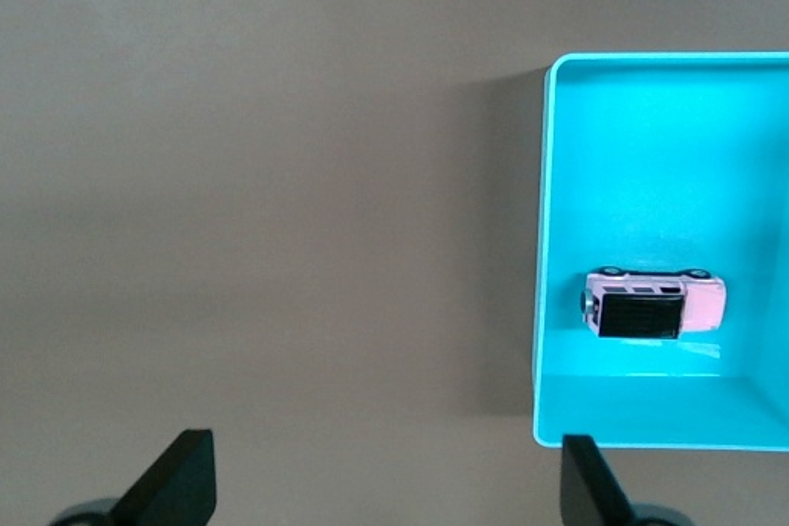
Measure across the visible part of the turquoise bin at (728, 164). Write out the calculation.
Real span ≈ 32.7 cm
Edge pixels: (714, 447), (722, 54)
Span in the image = √((722 - 714)² + (447 - 54)²) = 393 px
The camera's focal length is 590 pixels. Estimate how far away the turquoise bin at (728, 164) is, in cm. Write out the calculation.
Distance = focal length · real span / span in the image = 590 · 32.7 / 393 = 49.1 cm
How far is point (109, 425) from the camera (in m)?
0.642
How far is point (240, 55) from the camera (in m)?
0.523
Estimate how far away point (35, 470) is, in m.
0.664
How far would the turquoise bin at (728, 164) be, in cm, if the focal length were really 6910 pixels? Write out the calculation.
Distance = focal length · real span / span in the image = 6910 · 32.7 / 393 = 575.0 cm
